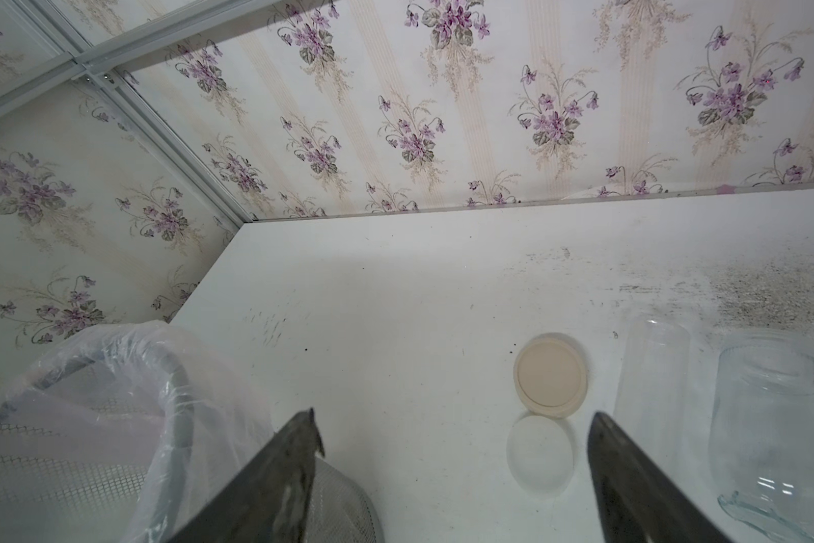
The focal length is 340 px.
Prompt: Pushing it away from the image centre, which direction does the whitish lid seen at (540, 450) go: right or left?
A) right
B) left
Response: A) right

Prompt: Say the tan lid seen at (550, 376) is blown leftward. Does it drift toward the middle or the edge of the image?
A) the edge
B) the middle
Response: B) the middle

